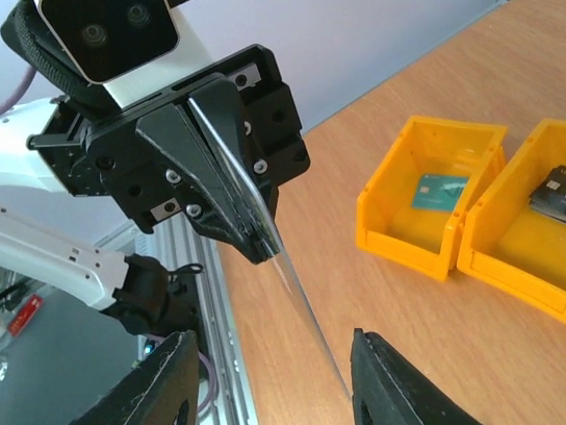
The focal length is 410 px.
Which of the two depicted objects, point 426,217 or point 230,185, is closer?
point 230,185

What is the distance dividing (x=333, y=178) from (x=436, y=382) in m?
0.330

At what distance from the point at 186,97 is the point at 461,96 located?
0.547 m

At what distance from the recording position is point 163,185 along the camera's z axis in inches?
8.13

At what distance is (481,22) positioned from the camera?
0.682m

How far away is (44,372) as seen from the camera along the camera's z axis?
2.331 feet

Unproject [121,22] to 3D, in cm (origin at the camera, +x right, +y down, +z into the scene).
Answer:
(-6.1, -7.2, 15.1)

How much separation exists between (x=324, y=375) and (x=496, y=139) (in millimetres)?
327

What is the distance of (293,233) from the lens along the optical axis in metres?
0.620

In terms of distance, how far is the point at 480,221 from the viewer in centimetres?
41.7

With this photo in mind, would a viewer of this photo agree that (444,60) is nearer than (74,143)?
No

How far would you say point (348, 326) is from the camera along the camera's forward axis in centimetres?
49.6

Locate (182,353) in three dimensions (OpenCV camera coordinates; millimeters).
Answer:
(-20, 28, 81)

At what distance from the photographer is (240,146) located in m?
0.157

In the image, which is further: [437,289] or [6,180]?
[437,289]

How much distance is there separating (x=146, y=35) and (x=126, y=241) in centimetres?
72.8

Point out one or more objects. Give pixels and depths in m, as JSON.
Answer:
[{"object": "yellow bins", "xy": [400, 227], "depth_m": 0.533}, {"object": "teal card", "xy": [441, 192], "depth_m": 0.531}]

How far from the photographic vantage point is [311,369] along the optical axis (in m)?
0.488
